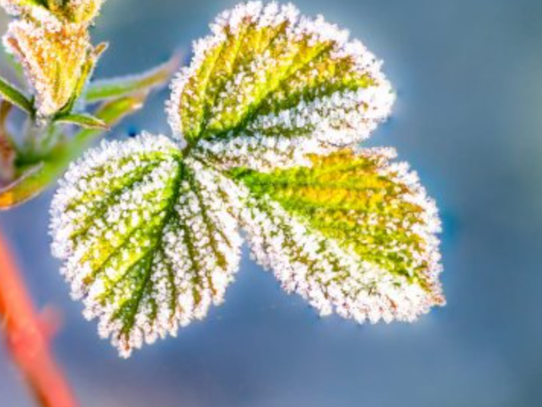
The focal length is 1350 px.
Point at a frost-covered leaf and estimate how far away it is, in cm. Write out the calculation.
Location: (145, 238)
Edges: (134, 139), (155, 339)
Size in pixels = √((155 − 134)² + (339 − 139)²) = 201 px
Real size ≈ 2.5 cm
Distance from the camera = focal length × real size ÷ size in pixels = 1350 × 2.5 ÷ 201 = 16.8 cm
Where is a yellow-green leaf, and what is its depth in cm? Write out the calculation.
Location: (277, 90)
Edges: (170, 99), (386, 80)
Size in pixels = √((386 − 170)² + (99 − 80)²) = 217 px
Real size ≈ 2.7 cm
Distance from the camera = focal length × real size ÷ size in pixels = 1350 × 2.7 ÷ 217 = 16.8 cm
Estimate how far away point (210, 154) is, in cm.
17.0
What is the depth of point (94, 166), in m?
0.167
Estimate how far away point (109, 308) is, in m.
0.165
